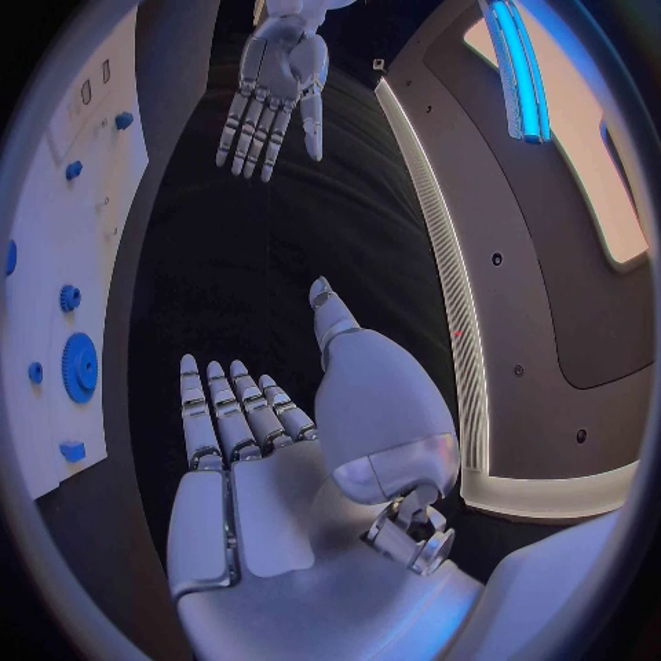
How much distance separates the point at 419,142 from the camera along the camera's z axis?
4.099 ft

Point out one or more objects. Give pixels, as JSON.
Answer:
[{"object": "board", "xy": [55, 276]}]
